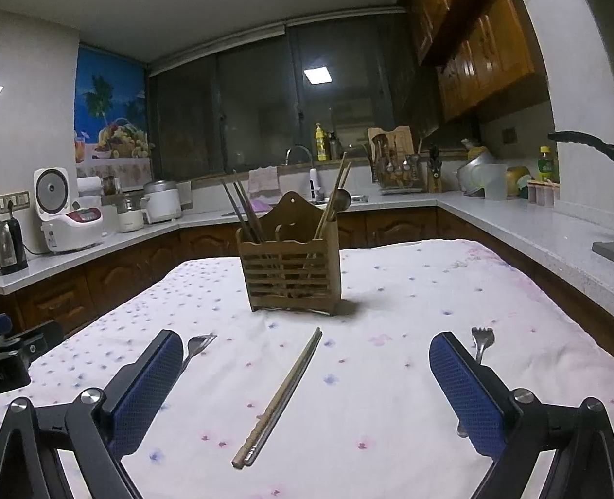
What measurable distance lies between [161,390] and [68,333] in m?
1.220

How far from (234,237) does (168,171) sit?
1290mm

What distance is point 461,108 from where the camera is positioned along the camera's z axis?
1.424m

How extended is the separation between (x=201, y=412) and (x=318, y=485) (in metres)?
0.141

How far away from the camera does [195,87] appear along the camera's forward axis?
2.187 meters

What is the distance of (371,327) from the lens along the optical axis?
39.1 centimetres

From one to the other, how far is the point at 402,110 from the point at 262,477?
7.224ft

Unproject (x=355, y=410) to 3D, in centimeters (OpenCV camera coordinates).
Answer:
(4.4, 14.6, 24.2)

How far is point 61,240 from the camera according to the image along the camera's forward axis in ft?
3.405

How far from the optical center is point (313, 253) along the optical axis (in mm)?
433

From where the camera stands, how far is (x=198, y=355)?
1.177 feet

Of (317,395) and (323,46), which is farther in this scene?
(323,46)

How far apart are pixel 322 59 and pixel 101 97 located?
173.6cm

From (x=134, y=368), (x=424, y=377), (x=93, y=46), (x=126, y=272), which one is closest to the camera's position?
(x=134, y=368)

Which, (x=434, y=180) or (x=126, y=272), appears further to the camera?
(x=434, y=180)

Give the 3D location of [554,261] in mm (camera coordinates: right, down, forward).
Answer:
(415, 21, 375)

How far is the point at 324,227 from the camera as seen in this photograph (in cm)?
42.6

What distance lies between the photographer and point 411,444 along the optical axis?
0.190 metres

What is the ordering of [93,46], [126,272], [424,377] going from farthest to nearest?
1. [93,46]
2. [126,272]
3. [424,377]

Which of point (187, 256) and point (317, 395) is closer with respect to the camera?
point (317, 395)

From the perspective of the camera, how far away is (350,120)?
200.5cm

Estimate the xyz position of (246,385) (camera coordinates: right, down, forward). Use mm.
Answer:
(-64, 146, 293)

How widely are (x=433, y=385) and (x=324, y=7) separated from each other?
8.043ft
